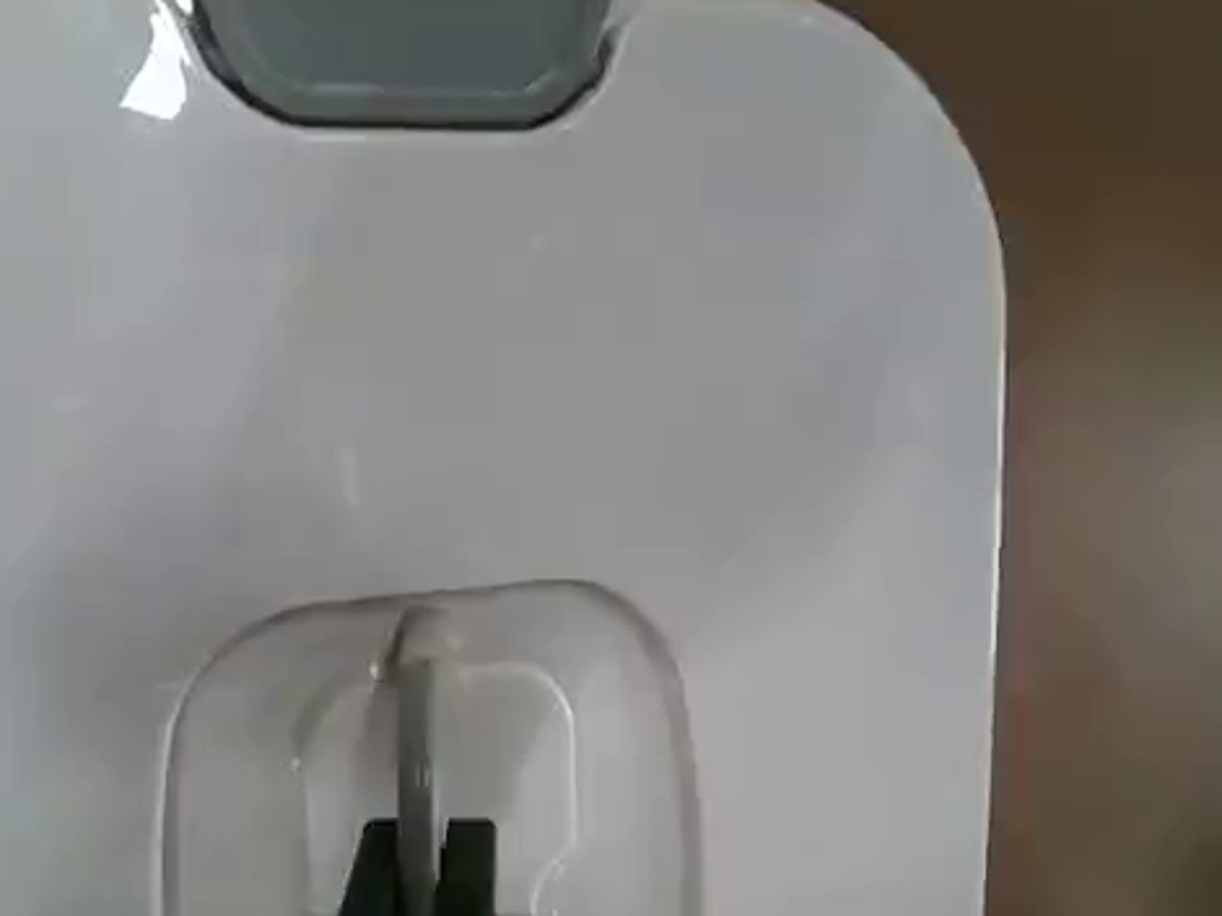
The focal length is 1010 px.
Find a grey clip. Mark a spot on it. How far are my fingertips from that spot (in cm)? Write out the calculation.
Where the fingertips would meet: pixel (436, 862), depth ~ 15.6 cm
Grey clip: pixel (403, 16), depth ~ 15.2 cm
Ahead = object depth - fingertip depth = 15.2 - 15.6 = -0.4 cm
Right of the fingertips ~ -0.5 cm
Down from the fingertips ~ -13.0 cm
Distance = sqrt(ahead**2 + right**2 + down**2) = sqrt((-0.4)**2 + (-0.5)**2 + (-13.0)**2) = 13.0 cm
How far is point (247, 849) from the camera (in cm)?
17.3
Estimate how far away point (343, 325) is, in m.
0.160
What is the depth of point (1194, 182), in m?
0.391
